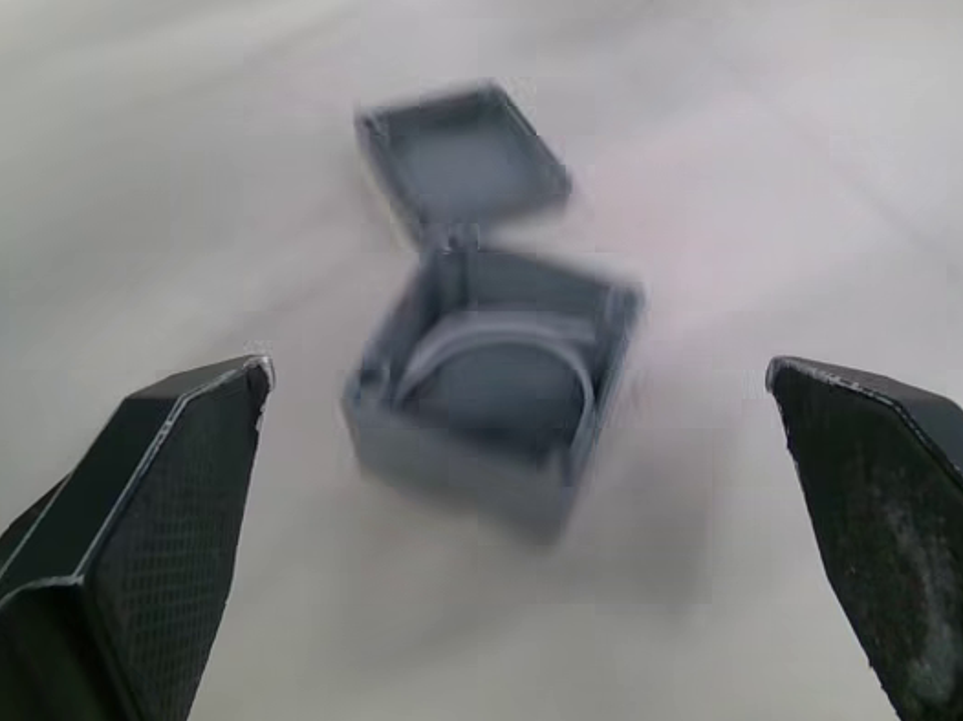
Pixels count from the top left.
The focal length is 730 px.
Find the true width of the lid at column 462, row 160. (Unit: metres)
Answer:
0.071 m
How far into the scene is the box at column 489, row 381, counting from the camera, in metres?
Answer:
0.196 m
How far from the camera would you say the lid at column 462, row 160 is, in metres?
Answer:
0.304 m
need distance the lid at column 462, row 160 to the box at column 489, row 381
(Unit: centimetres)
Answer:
13.9 cm
